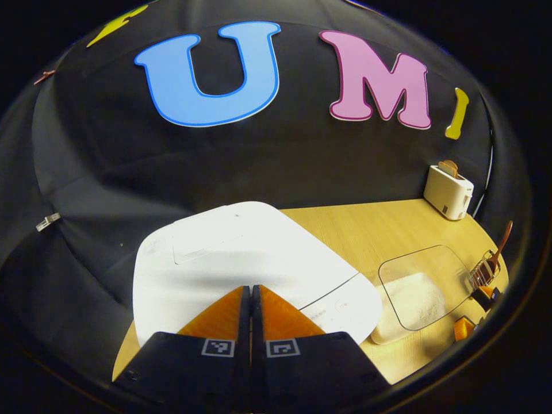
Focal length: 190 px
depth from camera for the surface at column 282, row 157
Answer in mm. approx. 445mm
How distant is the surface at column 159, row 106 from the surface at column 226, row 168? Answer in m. approx. 0.250m
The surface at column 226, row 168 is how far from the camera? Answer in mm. approx. 450mm
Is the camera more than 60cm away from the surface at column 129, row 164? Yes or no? no
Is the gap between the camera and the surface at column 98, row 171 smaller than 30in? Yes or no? yes
